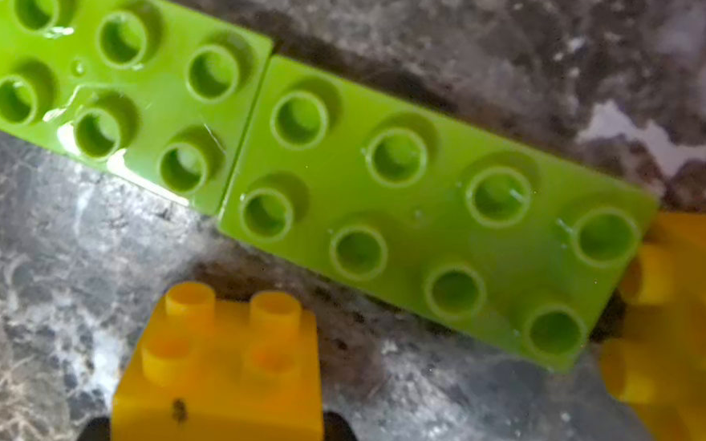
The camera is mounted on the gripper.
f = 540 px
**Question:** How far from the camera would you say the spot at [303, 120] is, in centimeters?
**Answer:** Close to 9.0cm.

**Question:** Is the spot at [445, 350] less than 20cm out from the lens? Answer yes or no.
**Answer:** yes

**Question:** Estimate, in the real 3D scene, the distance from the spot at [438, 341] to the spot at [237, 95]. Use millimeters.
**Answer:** 59mm or so.

